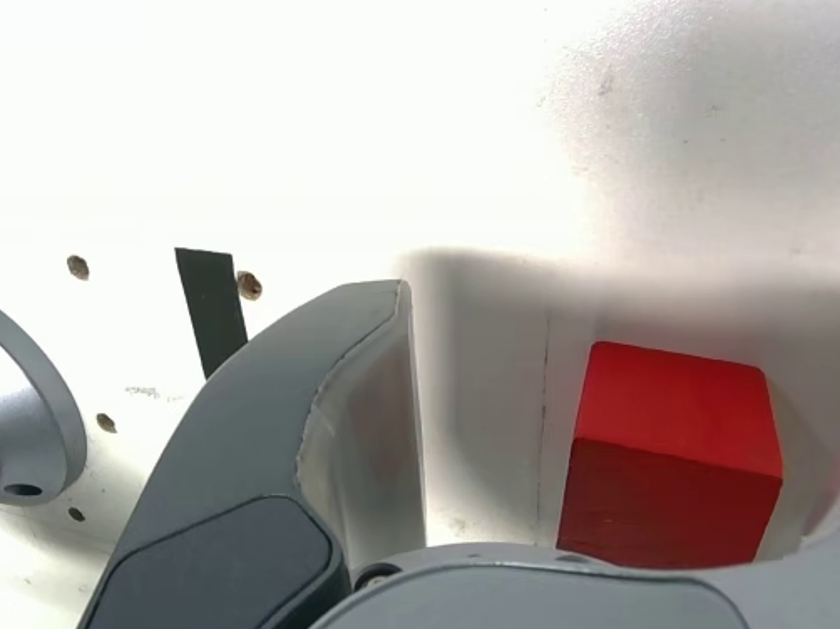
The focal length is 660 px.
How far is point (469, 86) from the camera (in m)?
0.14
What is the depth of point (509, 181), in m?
0.15
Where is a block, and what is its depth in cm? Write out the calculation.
Pixel: (673, 467)
Endpoints: (573, 446), (781, 481)
Size in pixels = √((781 − 573)² + (481 − 446)²) = 211 px
Real size ≈ 3.8 cm
Depth = focal length × real size ÷ size in pixels = 660 × 3.8 ÷ 211 = 11.9 cm
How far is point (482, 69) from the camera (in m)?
0.14
